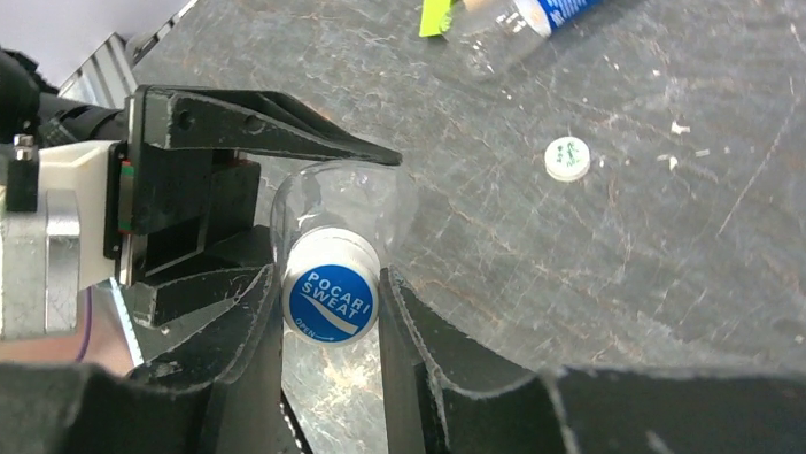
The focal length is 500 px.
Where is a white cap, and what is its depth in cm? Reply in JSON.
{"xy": [332, 272], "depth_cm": 13.4}
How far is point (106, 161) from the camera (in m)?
0.196
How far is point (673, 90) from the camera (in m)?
0.342
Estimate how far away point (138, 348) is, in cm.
48.9
